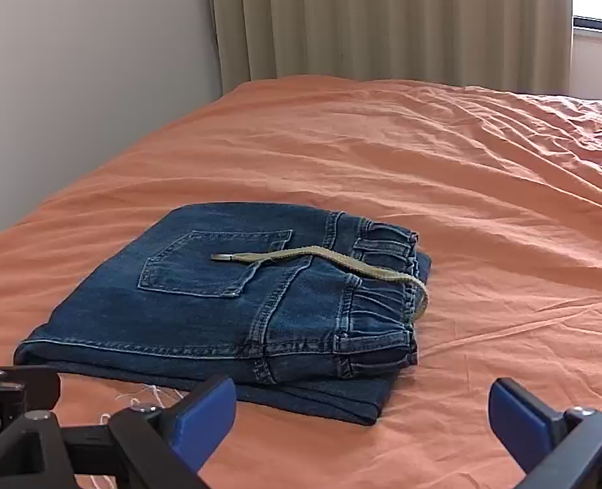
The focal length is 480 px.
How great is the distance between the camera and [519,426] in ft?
0.347

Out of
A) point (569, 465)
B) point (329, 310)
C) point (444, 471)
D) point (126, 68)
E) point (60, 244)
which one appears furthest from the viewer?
point (126, 68)

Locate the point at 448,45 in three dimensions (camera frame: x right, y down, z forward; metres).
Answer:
(0.525, -0.744, 1.632)

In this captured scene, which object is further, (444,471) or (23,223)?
(23,223)

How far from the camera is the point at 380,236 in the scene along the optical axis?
1.512 ft

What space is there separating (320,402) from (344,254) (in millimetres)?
154

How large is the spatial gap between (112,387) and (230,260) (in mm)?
163

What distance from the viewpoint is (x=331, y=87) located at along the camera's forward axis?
119.9 centimetres

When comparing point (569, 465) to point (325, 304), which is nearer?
point (569, 465)

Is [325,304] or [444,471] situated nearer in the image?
[444,471]

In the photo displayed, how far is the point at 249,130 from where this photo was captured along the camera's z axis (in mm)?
907

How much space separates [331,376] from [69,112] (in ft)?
4.101

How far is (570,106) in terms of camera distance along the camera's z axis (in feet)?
3.230

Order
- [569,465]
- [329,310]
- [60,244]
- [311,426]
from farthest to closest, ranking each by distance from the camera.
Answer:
[60,244], [329,310], [311,426], [569,465]

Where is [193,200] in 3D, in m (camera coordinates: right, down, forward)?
(-0.149, -0.062, 0.663)

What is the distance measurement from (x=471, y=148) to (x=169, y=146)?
0.535 metres

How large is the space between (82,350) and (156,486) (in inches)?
13.84

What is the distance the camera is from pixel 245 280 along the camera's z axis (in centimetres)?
40.7

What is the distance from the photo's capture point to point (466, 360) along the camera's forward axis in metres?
0.371

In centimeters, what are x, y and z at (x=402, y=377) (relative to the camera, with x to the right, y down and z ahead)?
(7.8, 10.3, 36.3)

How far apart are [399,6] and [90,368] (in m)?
1.659

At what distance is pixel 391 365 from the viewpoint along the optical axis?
1.127 ft

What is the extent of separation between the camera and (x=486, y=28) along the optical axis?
1.555m
